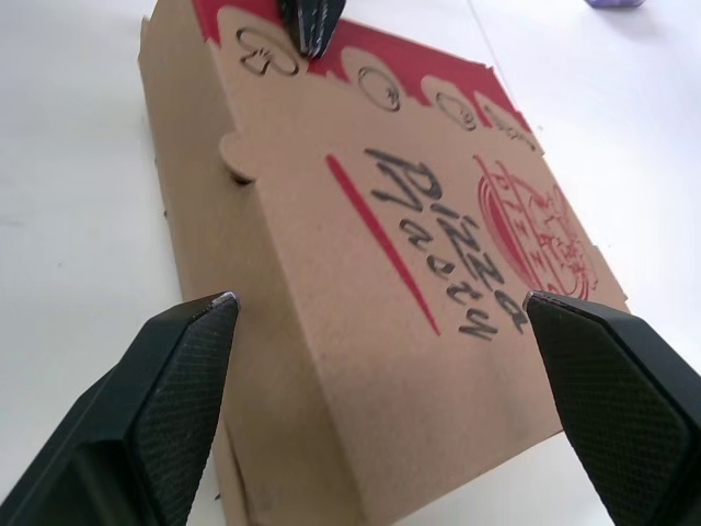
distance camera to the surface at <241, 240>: 0.11m
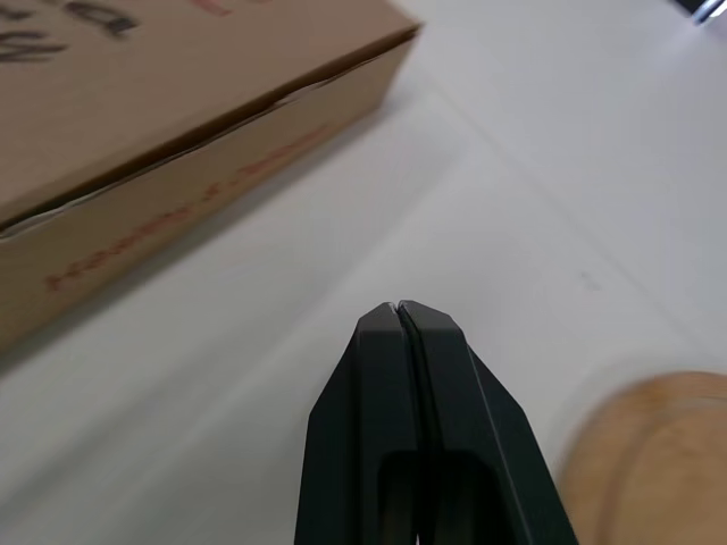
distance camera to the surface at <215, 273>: 0.16m
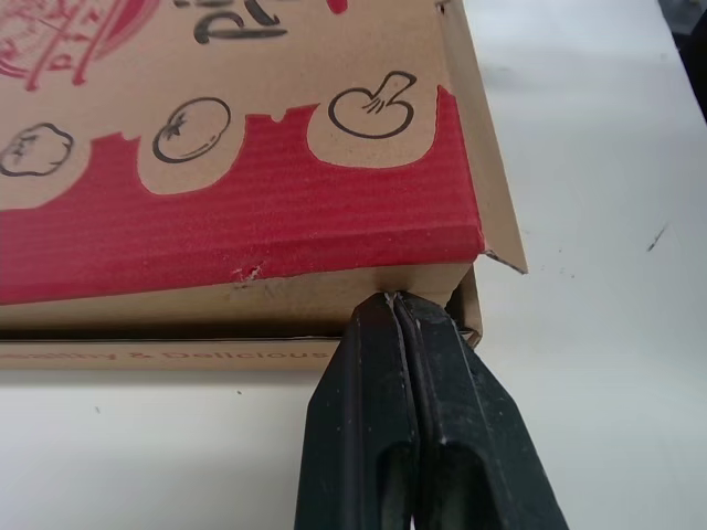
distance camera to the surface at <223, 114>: 0.11m
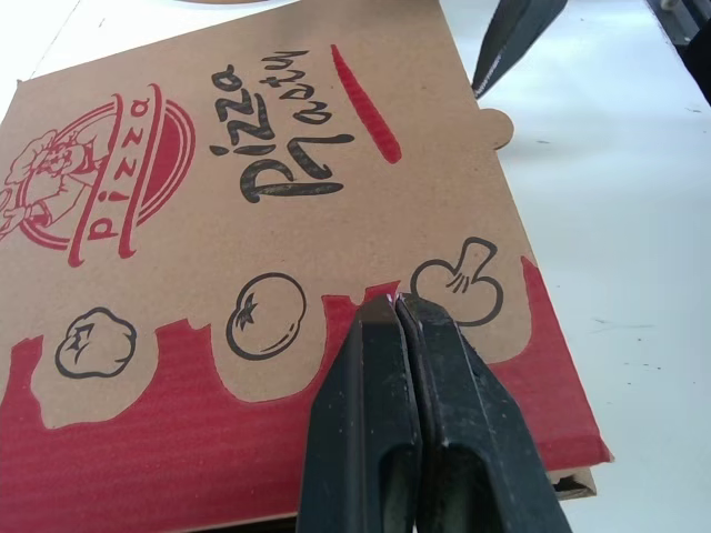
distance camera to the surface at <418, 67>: 0.14m
